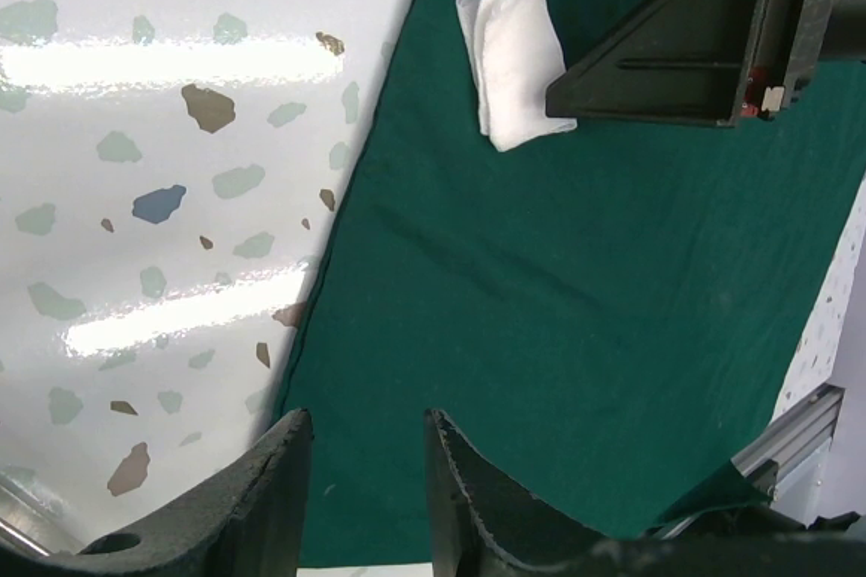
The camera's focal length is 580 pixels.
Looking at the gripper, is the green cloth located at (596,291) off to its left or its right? Right.
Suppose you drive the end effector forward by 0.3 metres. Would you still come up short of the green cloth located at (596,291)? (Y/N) N.
